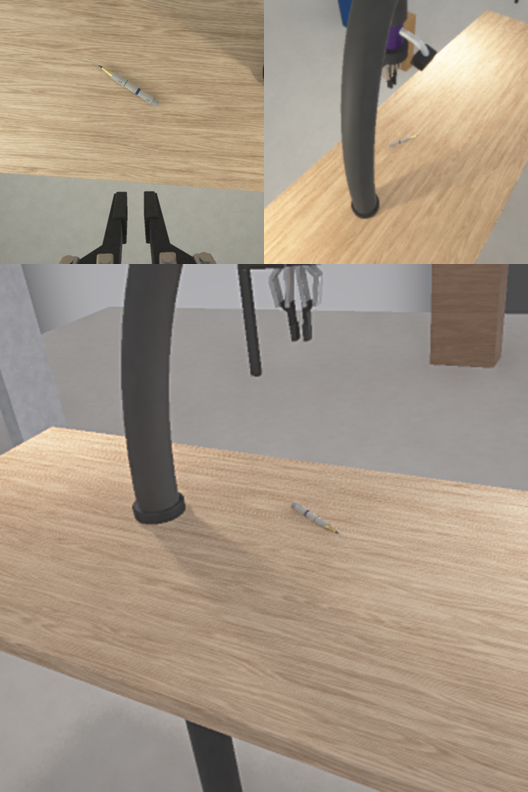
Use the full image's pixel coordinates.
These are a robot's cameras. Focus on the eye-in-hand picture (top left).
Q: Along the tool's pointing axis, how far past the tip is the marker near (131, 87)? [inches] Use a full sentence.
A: Counting only the direction the gripper points, the marker near (131, 87) is ahead of the jaw tips by 10.5 inches.
